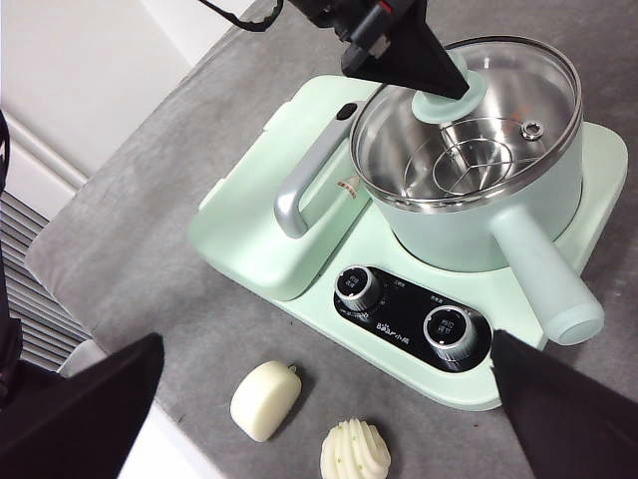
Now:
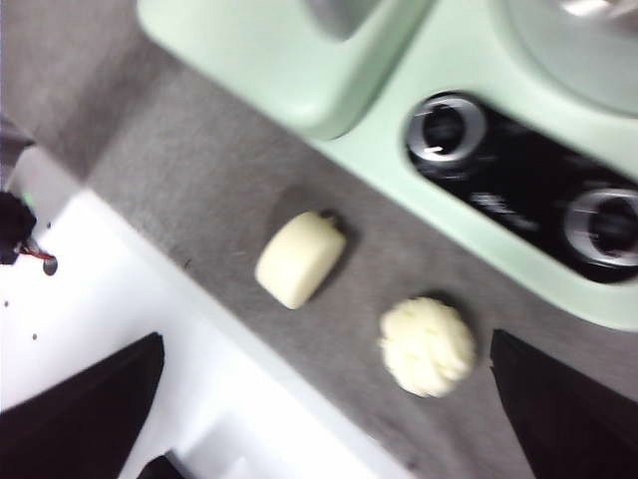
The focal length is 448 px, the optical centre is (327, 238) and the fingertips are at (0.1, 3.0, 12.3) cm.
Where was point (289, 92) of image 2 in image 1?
[265, 267]
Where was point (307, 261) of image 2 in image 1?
[268, 391]
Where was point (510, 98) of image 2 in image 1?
[396, 268]
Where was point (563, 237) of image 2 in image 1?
[425, 344]
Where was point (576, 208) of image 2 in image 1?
[428, 321]
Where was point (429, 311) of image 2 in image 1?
[354, 425]
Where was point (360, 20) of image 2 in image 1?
[310, 225]
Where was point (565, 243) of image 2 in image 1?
[427, 348]
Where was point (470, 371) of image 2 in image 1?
[383, 472]
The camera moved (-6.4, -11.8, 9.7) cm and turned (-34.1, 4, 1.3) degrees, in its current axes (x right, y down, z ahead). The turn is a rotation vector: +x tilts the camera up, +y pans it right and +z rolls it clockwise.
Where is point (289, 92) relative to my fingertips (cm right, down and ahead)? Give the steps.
In image 1: (265, 267)
Lens distortion: small
Without the rotation = (265, 267) rotated by (34.1, -4, -1.3) degrees = (217, -24)
Shift in y = -24 - 92 = -116 px
Pixels from centre = -24 - 238 = -262 px
Depth = (focal length · move down - pixels from centre · move ahead) / shift = (448 · (-11.8) - (-262) · 9.7) / (-116) = (-5286.4 - (-2541.4)) / (-116) = -2745 / (-116) = 23.7 cm
Right of the camera = (x - centre x) · depth / focal length = (289 - 327) · 23.7 / 448 = -2.0 cm
Down from the camera = (y - centre y) · depth / focal length = (92 - 238) · 23.7 / 448 = -7.7 cm
Offset = (right, down, depth) - fingertips = (-2.0, -7.7, 23.7) - (0.1, 3.0, 12.3) = (-2.1, -10.7, 11.4) cm
Between the fingers? no
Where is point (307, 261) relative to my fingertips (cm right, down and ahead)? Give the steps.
In image 1: (268, 391)
Lens distortion: small
Without the rotation = (268, 391) rotated by (34.1, -4, -1.3) degrees = (237, 118)
Shift in y = 118 - 261 = -143 px
Pixels from centre = 118 - 238 = -120 px
Depth = (focal length · move down - pixels from centre · move ahead) / shift = (448 · (-11.8) - (-120) · 9.7) / (-143) = (-5286.4 - (-1164)) / (-143) = -4122.4 / (-143) = 28.8 cm
Right of the camera = (x - centre x) · depth / focal length = (307 - 327) · 28.8 / 448 = -1.3 cm
Down from the camera = (y - centre y) · depth / focal length = (261 - 238) · 28.8 / 448 = 1.5 cm
Offset = (right, down, depth) - fingertips = (-1.3, 1.5, 28.8) - (0.1, 3.0, 12.3) = (-1.4, -1.5, 16.5) cm
Between the fingers? no
